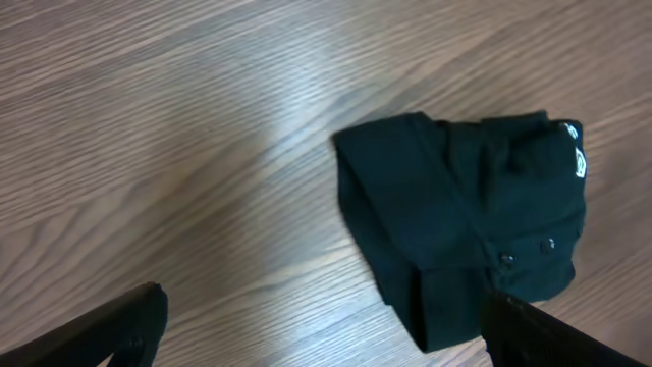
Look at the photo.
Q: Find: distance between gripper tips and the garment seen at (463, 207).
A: 7.3 inches
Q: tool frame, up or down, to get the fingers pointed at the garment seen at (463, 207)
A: down
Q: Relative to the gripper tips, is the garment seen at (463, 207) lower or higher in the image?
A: higher
